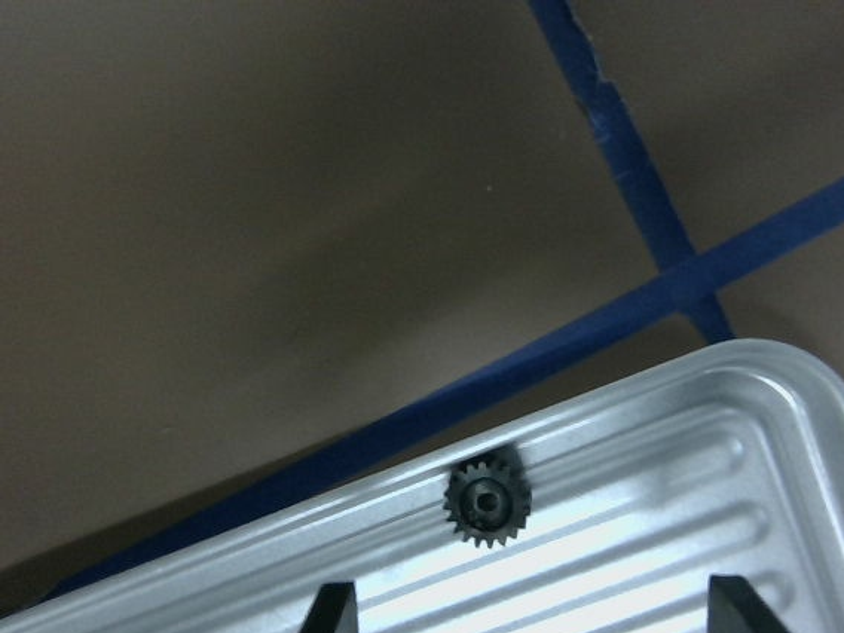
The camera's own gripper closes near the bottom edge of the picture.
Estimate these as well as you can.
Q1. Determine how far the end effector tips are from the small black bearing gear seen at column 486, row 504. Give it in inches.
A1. About 1.0 in.

